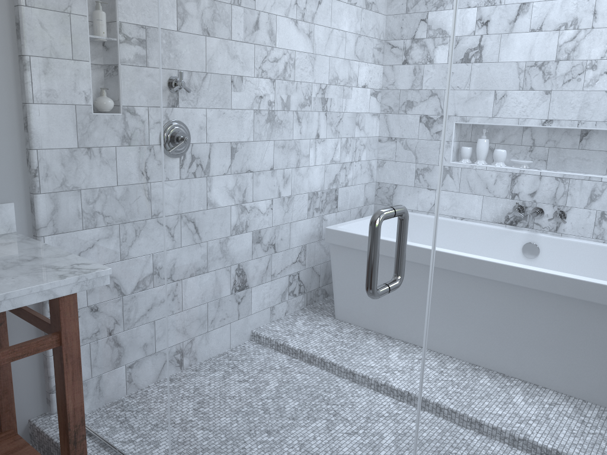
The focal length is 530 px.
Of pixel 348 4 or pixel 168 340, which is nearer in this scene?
pixel 168 340

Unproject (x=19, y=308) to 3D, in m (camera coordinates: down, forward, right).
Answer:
(0.26, 1.68, -0.90)

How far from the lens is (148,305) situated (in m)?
3.78

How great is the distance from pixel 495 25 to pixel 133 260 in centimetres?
391

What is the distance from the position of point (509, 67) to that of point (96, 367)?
14.3ft

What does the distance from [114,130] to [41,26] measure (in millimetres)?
1190

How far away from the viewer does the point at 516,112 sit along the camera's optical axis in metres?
4.79

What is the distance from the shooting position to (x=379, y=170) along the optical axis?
5102mm

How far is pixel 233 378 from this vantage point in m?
3.52

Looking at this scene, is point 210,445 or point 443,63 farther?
point 443,63

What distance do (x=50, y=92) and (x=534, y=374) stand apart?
169 inches

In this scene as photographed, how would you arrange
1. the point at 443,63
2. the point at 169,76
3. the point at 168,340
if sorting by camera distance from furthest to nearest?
the point at 443,63 → the point at 169,76 → the point at 168,340

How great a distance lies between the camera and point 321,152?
4712mm

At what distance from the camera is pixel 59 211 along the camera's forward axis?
4.10m

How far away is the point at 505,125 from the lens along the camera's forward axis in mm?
4792

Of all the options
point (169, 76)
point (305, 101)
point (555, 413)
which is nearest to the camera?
point (555, 413)

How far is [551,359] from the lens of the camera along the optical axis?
11.9 feet

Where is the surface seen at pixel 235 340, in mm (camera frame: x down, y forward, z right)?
(834, 3863, -503)

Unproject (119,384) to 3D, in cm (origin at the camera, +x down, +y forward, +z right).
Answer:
(113, 376, -132)

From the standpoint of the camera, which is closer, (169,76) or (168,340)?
(168,340)

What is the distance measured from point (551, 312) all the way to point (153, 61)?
3623 millimetres

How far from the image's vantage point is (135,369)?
3732 mm

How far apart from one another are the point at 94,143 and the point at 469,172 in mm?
3238
